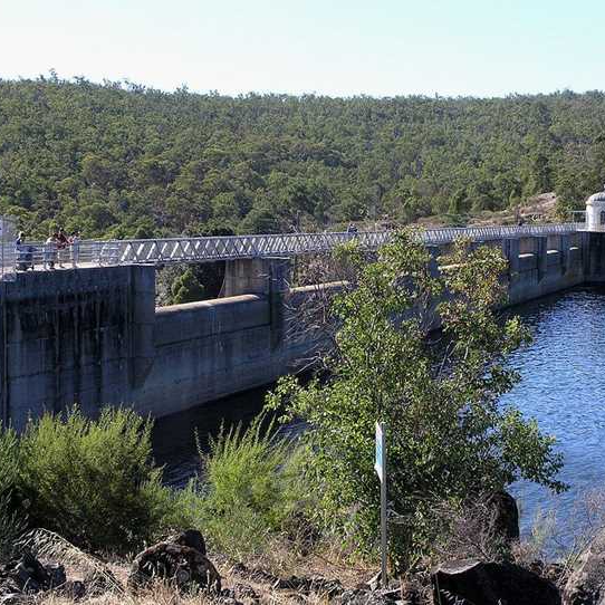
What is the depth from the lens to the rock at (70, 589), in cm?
964.1
